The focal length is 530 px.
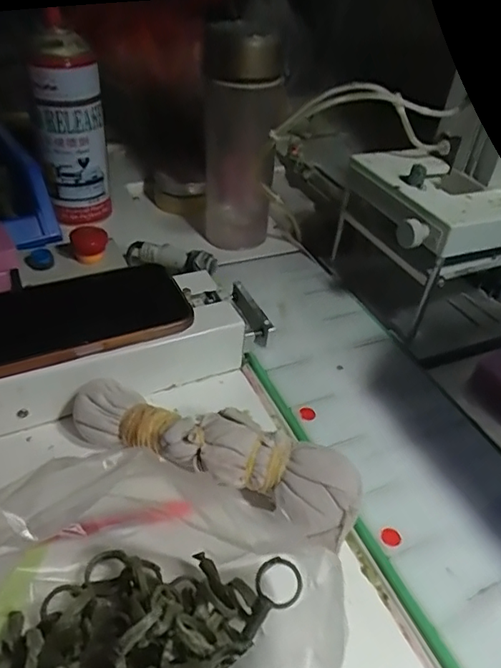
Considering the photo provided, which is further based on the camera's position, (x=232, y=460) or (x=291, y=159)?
(x=291, y=159)

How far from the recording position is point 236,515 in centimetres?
28.8

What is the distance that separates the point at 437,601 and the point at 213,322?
0.208m

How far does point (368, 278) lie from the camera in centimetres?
49.5

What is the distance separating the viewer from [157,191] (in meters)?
0.605

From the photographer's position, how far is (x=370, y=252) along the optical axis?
526mm

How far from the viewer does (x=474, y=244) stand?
378 millimetres

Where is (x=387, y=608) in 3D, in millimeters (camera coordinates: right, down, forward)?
(71, 143, 275)

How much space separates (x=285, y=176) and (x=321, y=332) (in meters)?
0.306

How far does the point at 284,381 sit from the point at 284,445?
8.4 cm

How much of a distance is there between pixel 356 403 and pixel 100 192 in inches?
13.04

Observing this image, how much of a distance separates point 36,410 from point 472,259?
32.6 cm

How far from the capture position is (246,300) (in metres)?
0.411

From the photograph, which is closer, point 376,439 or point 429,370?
point 376,439

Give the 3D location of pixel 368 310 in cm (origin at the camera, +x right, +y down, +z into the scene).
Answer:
(10.2, -2.0, 45.4)

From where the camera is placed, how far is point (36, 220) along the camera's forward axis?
1.469 ft

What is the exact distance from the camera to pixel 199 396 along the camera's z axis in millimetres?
385

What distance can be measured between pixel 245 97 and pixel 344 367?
0.242m

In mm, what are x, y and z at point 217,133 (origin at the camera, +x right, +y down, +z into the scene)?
(-30, -182, 479)

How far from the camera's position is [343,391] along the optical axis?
0.379 metres

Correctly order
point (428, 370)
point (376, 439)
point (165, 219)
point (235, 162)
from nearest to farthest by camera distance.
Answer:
point (376, 439), point (428, 370), point (235, 162), point (165, 219)

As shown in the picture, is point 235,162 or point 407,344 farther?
point 235,162

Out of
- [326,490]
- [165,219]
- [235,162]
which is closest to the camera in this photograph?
[326,490]
